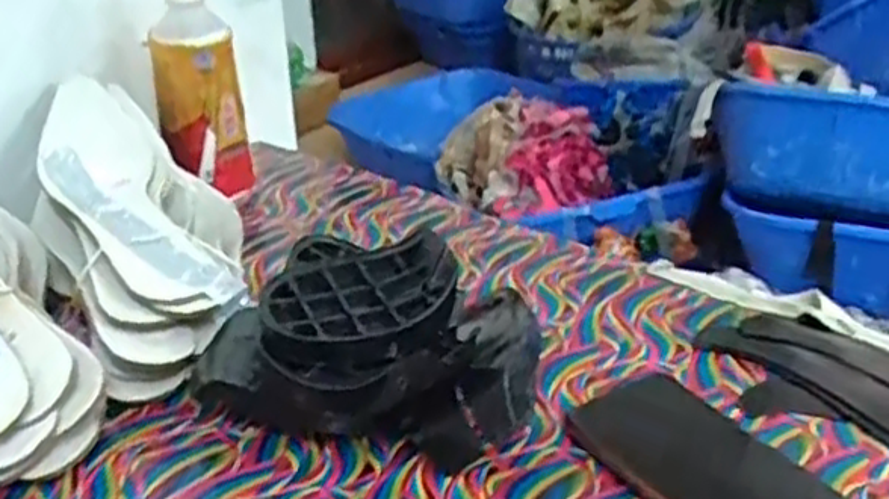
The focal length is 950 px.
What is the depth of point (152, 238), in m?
0.603
